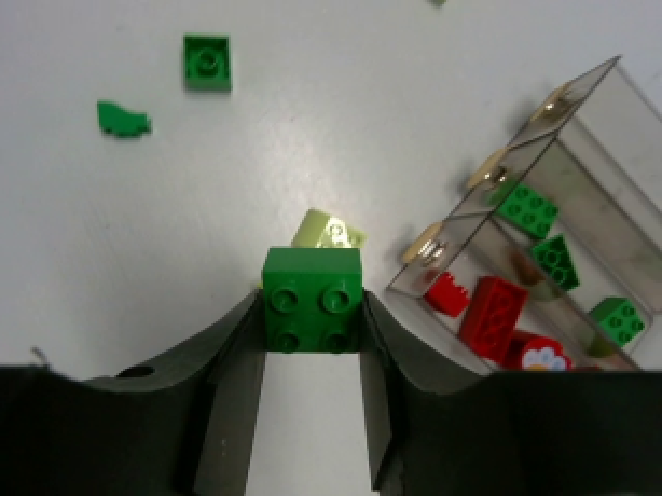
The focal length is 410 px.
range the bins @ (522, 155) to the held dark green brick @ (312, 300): 243 mm
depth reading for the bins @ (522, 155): 302 mm
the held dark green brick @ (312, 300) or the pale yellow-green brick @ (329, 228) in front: The held dark green brick
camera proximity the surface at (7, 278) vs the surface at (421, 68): The surface at (7, 278)
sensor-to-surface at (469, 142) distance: 343 mm
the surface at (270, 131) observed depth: 312 mm
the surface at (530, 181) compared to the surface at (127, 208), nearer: The surface at (127, 208)
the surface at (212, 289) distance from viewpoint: 306 mm
